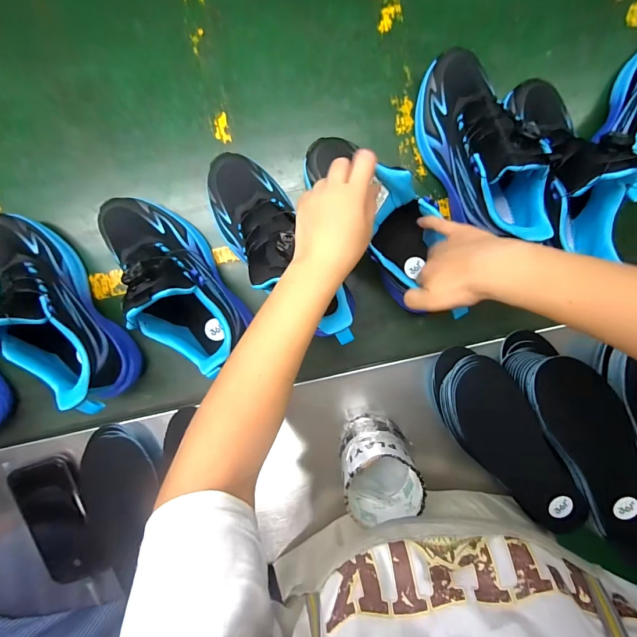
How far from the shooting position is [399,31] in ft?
1.51

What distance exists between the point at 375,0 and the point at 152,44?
0.923ft

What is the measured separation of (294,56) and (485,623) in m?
0.58

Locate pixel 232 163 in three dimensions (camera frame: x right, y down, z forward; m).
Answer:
(-0.097, -0.174, 0.416)

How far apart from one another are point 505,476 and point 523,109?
41.9 centimetres

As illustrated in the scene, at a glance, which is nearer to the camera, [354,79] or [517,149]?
[517,149]

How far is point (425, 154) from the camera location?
17.94 inches

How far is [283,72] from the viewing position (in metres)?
0.46

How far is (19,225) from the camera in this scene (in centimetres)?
42.8

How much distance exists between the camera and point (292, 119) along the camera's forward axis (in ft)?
1.52

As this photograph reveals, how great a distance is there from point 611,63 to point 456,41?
20.1 cm

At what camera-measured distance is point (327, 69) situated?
46.3cm

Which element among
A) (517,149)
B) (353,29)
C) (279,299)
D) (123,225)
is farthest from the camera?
(353,29)

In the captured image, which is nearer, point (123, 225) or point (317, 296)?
point (317, 296)

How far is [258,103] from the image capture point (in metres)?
0.46

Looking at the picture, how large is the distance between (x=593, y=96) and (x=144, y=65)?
583 millimetres

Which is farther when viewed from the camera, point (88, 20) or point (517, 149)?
point (88, 20)

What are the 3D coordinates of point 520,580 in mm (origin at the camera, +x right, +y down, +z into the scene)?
(122, 158, 204)

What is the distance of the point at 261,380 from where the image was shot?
0.27 metres

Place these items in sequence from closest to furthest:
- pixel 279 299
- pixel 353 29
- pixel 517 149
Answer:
pixel 279 299 < pixel 517 149 < pixel 353 29

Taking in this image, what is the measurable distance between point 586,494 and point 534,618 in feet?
0.89

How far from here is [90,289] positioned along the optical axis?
0.47 m

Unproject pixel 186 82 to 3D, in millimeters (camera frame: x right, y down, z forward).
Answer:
(-164, -293, 465)
